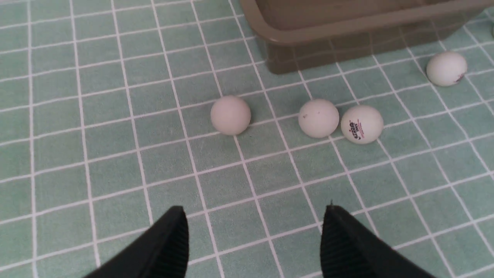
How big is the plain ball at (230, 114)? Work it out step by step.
Actual span ≈ 3.9 cm
Endpoints: (211, 112), (250, 118)
Span in pixels = sqrt((250 - 211)^2 + (118 - 112)^2) = 39 px
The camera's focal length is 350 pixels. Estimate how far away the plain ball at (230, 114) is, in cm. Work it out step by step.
Depth = focal length * actual span / span in pixels = 350 * 3.9 / 39 = 35.0 cm
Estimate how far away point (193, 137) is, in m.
0.35
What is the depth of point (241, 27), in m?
0.43
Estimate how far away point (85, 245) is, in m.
0.30
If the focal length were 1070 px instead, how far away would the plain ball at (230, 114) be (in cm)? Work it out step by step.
Depth = focal length * actual span / span in pixels = 1070 * 3.9 / 39 = 107.0 cm
